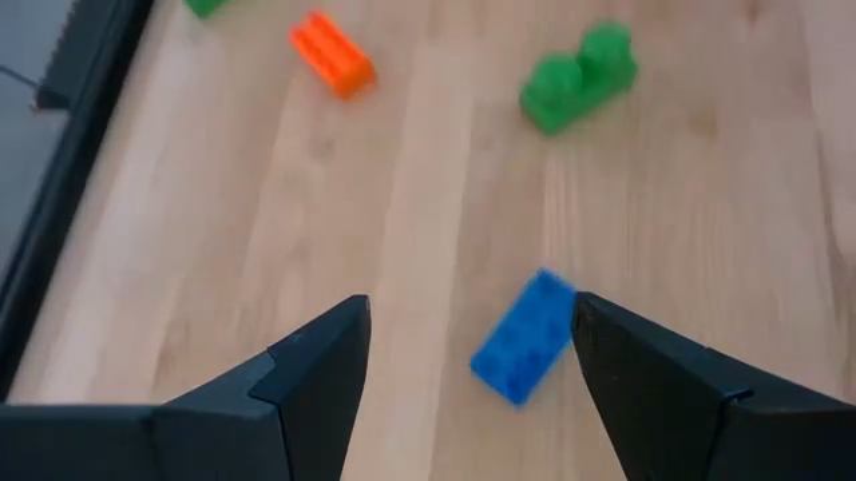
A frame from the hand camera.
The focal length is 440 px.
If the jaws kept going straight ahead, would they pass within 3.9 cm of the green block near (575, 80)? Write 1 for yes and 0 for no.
0
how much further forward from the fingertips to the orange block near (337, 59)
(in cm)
22.3
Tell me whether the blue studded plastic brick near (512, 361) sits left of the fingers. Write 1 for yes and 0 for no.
0
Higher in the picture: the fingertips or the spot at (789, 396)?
the fingertips
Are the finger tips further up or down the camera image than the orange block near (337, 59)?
down
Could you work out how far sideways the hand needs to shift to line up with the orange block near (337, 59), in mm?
left 75
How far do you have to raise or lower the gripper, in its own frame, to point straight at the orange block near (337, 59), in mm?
up 74
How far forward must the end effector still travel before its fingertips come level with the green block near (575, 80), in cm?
15.8
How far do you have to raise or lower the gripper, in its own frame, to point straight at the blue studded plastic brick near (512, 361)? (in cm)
down 7.3
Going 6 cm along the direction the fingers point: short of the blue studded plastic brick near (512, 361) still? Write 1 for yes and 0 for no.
1
